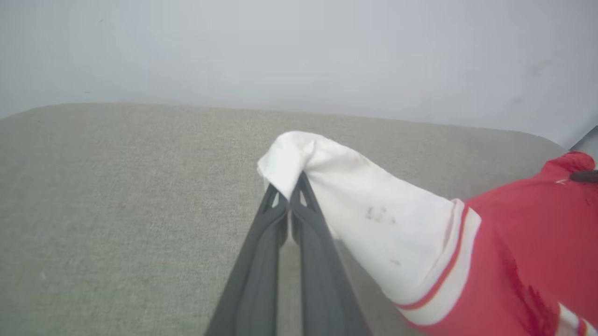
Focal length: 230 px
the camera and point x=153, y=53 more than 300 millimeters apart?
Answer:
yes
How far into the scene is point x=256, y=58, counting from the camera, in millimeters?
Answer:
470 millimeters
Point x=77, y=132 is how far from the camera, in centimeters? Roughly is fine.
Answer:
27 centimeters
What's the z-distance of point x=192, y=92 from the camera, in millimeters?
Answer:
499 millimeters
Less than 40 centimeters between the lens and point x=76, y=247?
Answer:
yes
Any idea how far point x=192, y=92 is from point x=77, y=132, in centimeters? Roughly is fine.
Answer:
26 centimeters
